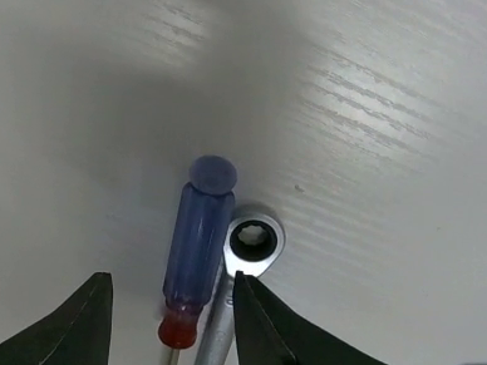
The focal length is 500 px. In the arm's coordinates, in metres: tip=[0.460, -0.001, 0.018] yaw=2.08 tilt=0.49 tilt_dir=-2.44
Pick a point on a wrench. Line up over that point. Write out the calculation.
Wrench: at (254, 242)
Where the gripper would land: (178, 252)
Gap right in the picture ≈ 0.026 m
Gap up in the picture ≈ 0.001 m
Picture right, in the arm's axes = (cos(yaw), sin(yaw)) = (cos(2.08), sin(2.08)) = (-0.487, 0.873)
Picture up, in the arm's axes = (-sin(yaw), cos(yaw)) = (-0.873, -0.487)
Move = gap right × picture right + gap up × picture up = 0.026 × (-0.487, 0.873) + 0.001 × (-0.873, -0.487) = (-0.014, 0.022) m
Target = tip + move = (0.460, -0.001) + (-0.014, 0.022) = (0.446, 0.021) m
Distance to move = √((-0.014)² + 0.022²) = 0.026 m
Already lined up (within 0.02 m)? 0.026 ≥ 0.02, so no
